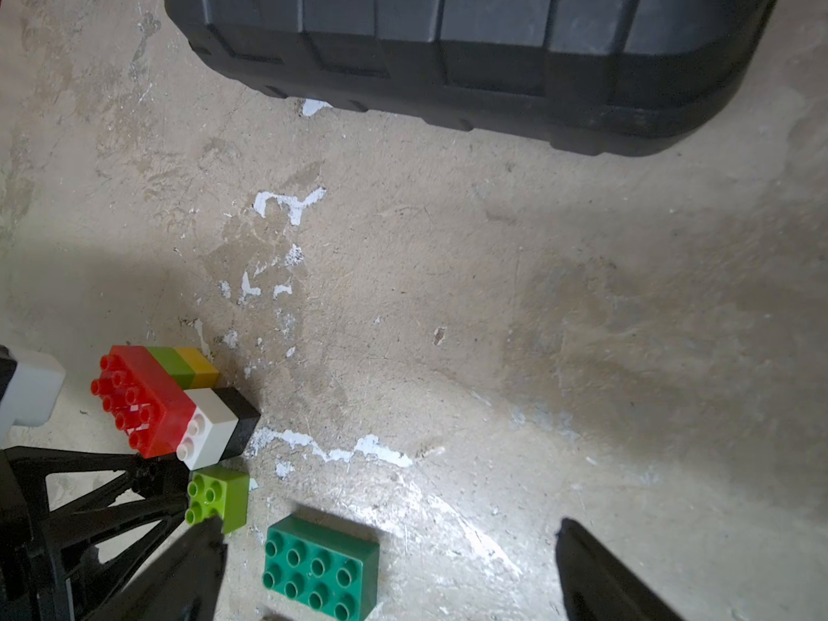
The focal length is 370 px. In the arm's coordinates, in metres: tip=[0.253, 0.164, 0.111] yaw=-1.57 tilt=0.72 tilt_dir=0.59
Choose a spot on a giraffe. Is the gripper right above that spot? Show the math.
Giraffe: at (175, 403)
Where the gripper would land: (474, 462)
Gap right in the picture ≈ -0.157 m
Gap up in the picture ≈ 0.024 m
Picture right, in the arm's axes = (cos(yaw), sin(yaw)) = (cos(-1.57), sin(-1.57)) = (0.001, -1.000)
Picture up, in the arm's axes = (-sin(yaw), cos(yaw)) = (1.000, 0.001)
Move = gap right × picture right + gap up × picture up = -0.157 × (0.001, -1.000) + 0.024 × (1.000, 0.001) = (0.024, 0.157) m
New position = tip + move = (0.253, 0.164) + (0.024, 0.157) = (0.277, 0.321) m
Distance to move = √(0.024² + 0.157²) = 0.159 m
Lined up (within 0.02 m)? 0.159 ≥ 0.02, so no
